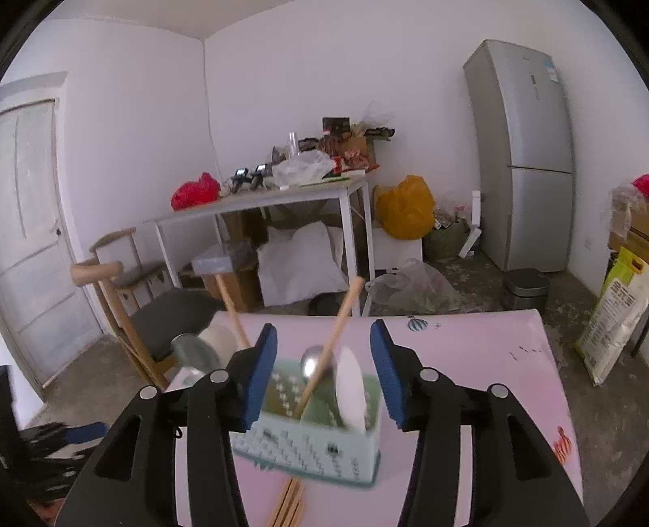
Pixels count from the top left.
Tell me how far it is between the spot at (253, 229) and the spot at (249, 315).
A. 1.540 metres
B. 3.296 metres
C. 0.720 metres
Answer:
A
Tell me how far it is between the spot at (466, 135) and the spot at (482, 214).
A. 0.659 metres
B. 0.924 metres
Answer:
A
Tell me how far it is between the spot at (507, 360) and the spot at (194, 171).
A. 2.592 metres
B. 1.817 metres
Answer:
A
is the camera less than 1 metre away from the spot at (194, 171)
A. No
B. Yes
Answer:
A
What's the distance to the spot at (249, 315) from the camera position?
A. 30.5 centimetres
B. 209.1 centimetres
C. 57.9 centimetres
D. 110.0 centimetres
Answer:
C
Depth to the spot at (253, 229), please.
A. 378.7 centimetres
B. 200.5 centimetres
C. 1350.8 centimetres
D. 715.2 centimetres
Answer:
B
